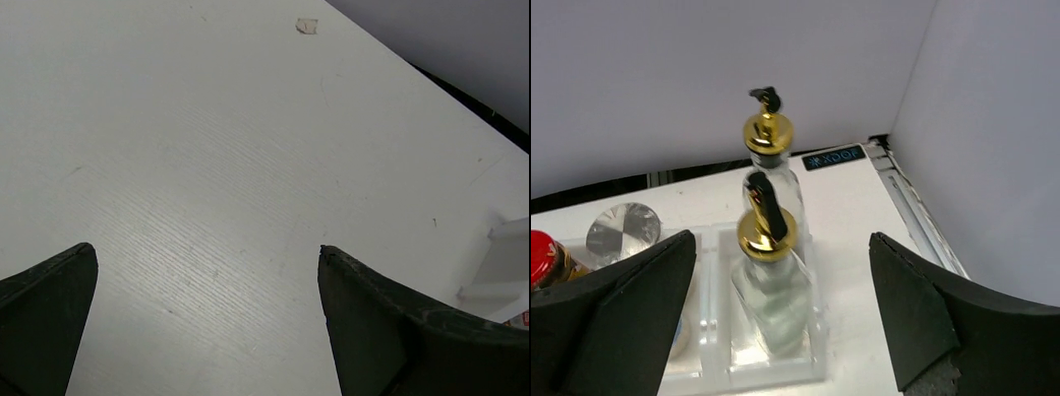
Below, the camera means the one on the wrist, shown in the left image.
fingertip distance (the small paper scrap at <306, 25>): 40 centimeters
